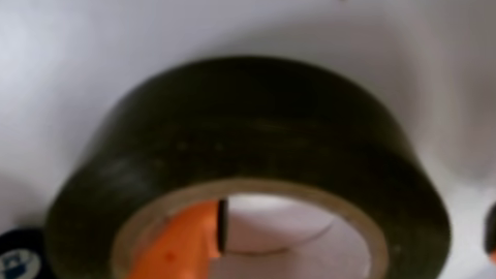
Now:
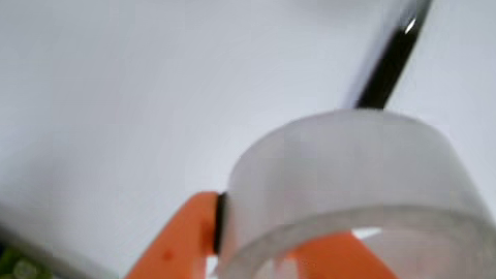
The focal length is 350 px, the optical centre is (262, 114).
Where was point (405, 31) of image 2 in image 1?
out of view
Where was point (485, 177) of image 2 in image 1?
out of view
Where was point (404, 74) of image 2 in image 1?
out of view
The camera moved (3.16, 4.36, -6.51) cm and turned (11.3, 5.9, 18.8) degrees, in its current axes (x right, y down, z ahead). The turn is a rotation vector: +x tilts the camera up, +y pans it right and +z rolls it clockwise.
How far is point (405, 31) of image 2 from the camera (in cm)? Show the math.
In image 1: out of view, so can't triangulate
Depth by eye ~ 14.2 cm
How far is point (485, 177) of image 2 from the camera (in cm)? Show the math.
In image 1: out of view, so can't triangulate
Depth by eye ~ 19.7 cm
